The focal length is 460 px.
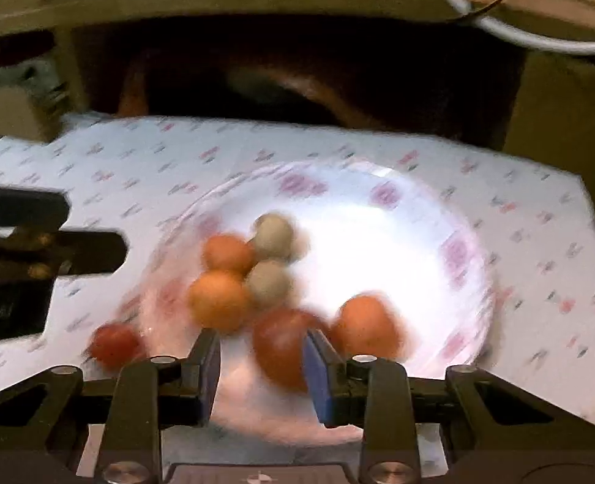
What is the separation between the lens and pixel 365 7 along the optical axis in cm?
28.0

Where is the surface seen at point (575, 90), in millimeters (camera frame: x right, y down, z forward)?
(210, -109, 280)

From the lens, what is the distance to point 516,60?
0.978 ft

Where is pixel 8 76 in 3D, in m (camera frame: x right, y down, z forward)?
(-0.312, -0.181, 0.399)

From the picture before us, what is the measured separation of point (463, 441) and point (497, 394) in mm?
14

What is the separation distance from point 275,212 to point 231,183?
38mm

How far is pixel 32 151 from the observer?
0.386 metres

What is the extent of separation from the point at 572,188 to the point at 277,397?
274 mm

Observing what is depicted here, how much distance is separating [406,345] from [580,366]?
10.7cm

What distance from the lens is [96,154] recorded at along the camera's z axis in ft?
1.224

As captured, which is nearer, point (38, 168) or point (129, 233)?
point (129, 233)

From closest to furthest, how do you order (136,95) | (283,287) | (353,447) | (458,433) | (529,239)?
(458,433), (353,447), (283,287), (529,239), (136,95)

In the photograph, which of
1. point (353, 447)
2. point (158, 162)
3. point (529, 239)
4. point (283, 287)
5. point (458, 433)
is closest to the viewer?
point (458, 433)

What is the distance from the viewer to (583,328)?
23.0 cm

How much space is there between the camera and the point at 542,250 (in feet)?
0.895

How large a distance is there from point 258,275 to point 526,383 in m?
0.158

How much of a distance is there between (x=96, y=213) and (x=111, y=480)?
0.302m

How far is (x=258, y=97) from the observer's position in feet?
1.521

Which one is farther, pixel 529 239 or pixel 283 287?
pixel 529 239

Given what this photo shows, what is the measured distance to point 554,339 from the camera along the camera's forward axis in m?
0.229

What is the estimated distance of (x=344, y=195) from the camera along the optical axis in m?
0.290

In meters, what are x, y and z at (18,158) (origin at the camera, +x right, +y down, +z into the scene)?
(-0.273, -0.081, 0.381)

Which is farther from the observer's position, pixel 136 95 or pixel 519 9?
pixel 136 95
